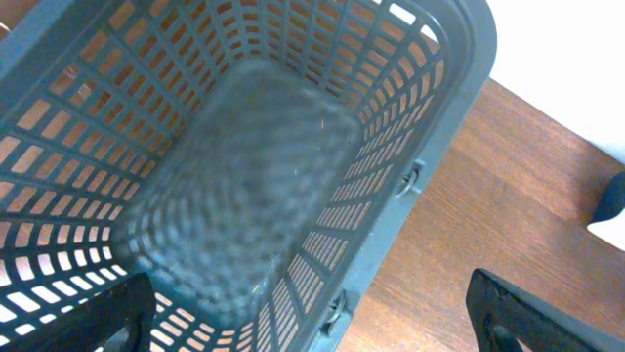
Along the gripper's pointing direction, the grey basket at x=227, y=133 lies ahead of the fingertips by 15 inches.
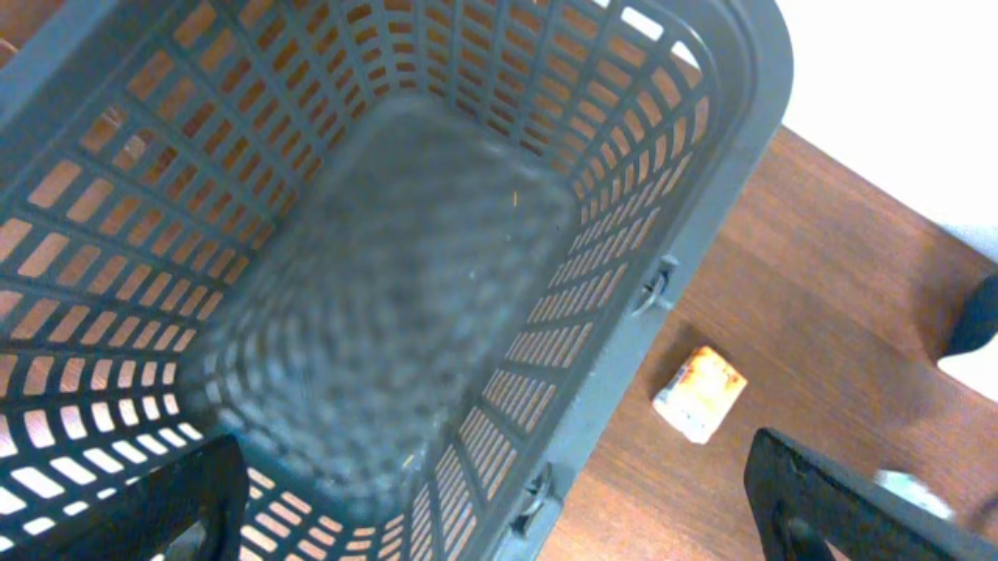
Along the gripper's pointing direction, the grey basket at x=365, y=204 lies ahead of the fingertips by 15 inches.
